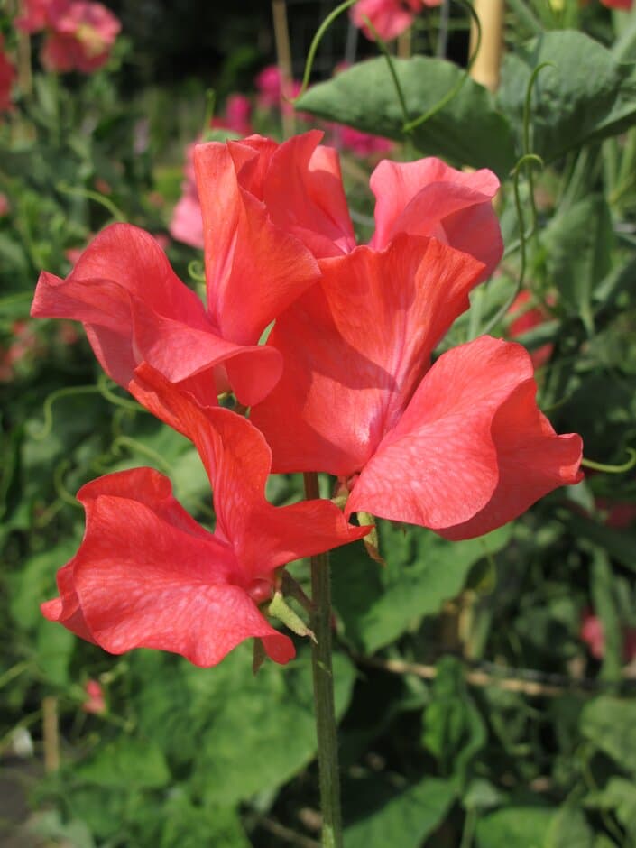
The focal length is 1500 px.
Question: Measure the width of the ruffled red petal at 468,447 from the image.
Answer: 32mm

Question: Tell me if the flower cluster at 298,388 is wider than 56mm. Yes or no?
Answer: yes

Question: Tell me the distance from the camera to the sweet pea blossom at 391,380.
Answer: 228mm

